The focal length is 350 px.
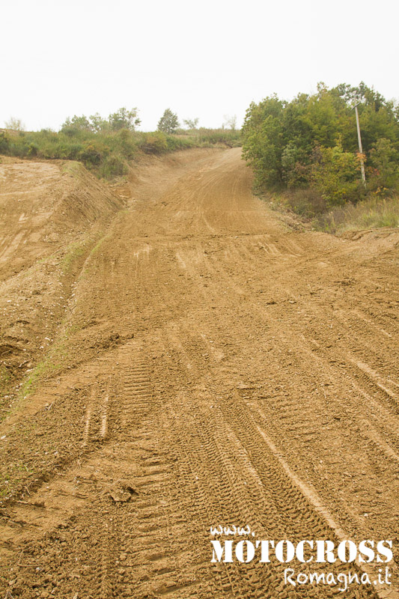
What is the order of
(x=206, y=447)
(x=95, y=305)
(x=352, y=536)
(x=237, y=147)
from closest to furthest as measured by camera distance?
(x=352, y=536), (x=206, y=447), (x=95, y=305), (x=237, y=147)

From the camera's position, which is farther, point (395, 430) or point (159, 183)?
point (159, 183)

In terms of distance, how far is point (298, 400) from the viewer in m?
4.18

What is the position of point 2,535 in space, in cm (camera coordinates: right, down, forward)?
(-159, 191, 281)

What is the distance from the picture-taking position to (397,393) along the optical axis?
416 centimetres

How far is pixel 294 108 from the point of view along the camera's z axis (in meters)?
17.4

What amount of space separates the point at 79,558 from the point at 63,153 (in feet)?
65.2

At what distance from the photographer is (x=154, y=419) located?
13.2 feet

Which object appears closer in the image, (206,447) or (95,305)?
(206,447)

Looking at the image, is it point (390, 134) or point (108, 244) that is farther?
point (390, 134)

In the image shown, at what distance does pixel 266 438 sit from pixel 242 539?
1.12 meters

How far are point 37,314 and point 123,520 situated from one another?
453cm

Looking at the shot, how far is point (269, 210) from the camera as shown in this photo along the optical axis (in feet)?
48.0

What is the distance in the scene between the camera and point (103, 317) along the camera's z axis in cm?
644

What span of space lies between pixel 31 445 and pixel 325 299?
17.4ft

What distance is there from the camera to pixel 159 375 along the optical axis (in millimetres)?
4820

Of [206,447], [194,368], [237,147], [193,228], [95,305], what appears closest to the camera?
[206,447]

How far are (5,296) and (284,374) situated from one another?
18.3ft

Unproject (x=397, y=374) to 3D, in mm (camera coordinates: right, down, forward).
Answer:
(2549, 970, 4477)

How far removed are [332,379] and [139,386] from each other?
253 centimetres

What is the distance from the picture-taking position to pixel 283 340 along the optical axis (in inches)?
214

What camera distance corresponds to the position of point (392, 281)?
6.98 m

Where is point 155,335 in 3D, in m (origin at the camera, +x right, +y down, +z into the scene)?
(-0.74, 0.60, 5.78)
